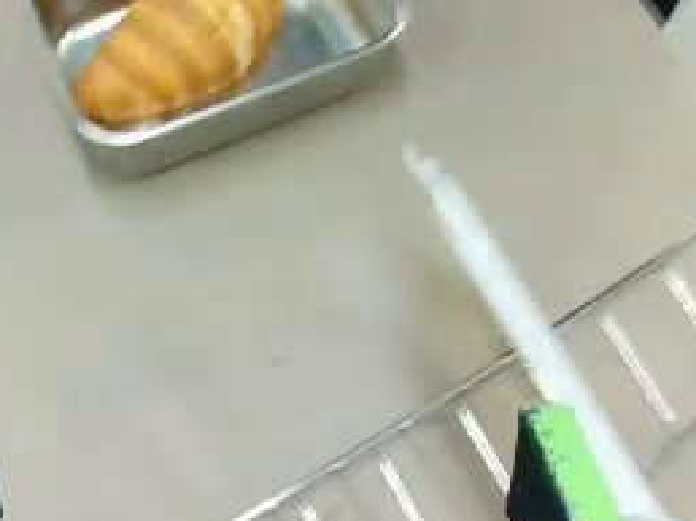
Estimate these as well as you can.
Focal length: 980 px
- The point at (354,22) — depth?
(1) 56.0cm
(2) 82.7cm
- (1)
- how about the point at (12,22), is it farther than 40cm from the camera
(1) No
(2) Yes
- (2)
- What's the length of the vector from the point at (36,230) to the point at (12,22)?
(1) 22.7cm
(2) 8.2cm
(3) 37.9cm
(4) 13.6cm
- (4)
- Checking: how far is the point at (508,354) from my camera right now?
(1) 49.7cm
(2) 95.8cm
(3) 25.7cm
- (1)
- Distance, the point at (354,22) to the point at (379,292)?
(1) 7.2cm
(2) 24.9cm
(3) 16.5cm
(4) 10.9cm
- (3)
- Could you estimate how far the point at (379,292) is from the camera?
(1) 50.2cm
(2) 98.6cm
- (1)
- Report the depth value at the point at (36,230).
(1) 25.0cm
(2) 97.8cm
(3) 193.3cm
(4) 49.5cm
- (4)
